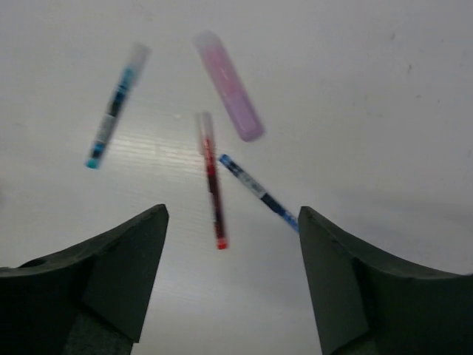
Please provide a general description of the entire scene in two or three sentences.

Four slender, pen-like objects lie scattered on a pale, plain surface: one light blue, one pinkish purple, one red and one dark blue. Two dark gripper jaws extend into view from the lower corners. The image is somewhat blurry.

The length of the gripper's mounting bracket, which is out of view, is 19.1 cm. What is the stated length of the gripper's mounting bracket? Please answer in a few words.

19.1 cm

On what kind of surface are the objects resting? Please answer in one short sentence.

The objects are resting on a plain, whitish flat surface.

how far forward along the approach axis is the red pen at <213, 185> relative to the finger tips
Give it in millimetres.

100

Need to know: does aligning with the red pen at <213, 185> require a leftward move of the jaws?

Yes

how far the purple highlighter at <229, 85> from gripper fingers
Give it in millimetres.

187

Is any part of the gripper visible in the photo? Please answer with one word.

Yes

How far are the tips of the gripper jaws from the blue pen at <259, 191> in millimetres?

142

